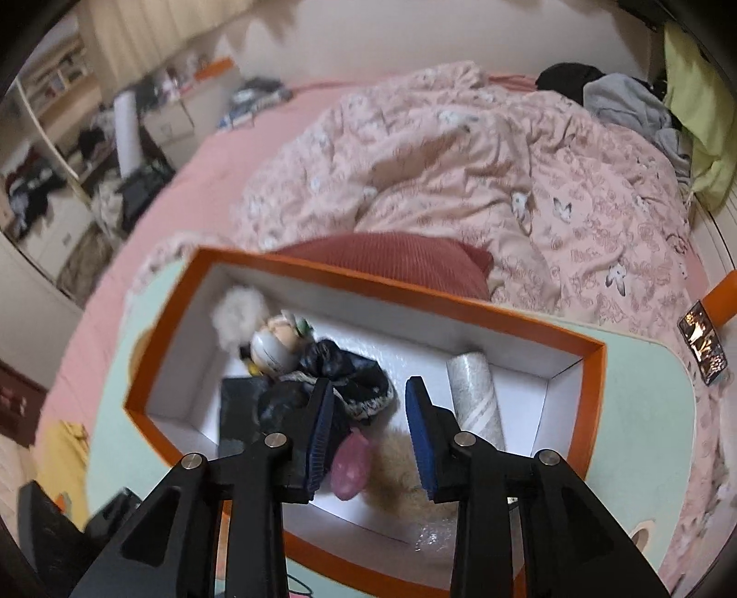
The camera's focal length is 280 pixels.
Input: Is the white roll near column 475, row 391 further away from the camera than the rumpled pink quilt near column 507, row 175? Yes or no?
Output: no
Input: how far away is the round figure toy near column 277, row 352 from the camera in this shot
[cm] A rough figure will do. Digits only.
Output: 16
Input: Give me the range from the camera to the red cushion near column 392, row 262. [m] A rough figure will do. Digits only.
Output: 0.23
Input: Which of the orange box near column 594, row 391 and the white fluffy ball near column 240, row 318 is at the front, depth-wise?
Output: orange box
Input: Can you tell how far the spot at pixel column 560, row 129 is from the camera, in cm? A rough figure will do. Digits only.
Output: 48
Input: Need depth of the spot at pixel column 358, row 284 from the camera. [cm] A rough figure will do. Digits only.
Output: 14
